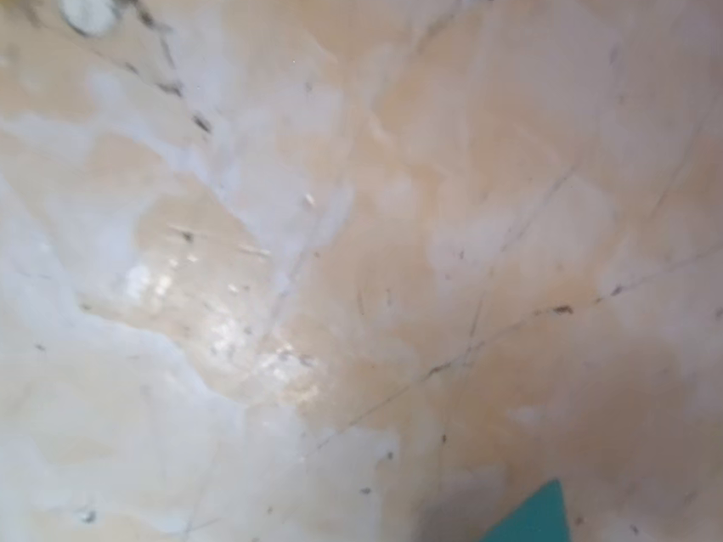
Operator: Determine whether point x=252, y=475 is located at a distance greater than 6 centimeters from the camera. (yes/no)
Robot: Yes.
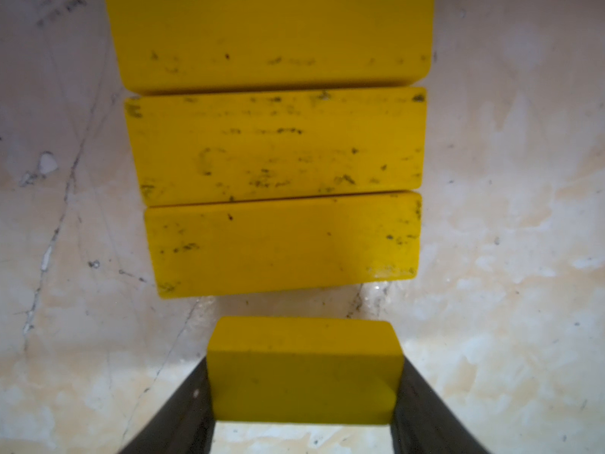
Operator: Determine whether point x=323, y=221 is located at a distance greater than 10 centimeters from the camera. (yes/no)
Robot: No.
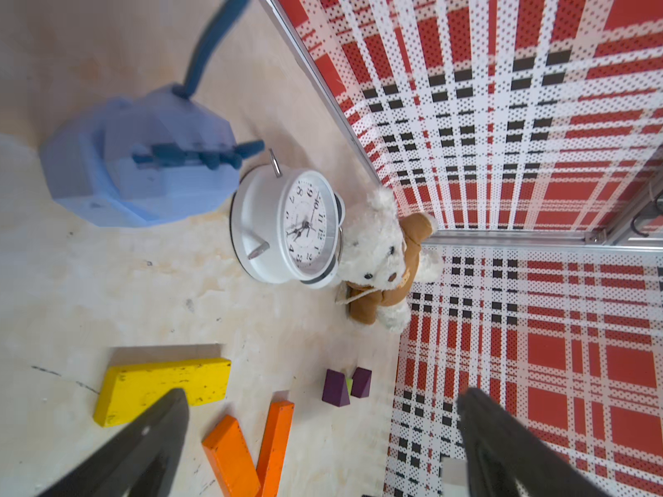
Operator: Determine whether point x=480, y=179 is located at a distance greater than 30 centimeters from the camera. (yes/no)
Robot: Yes.
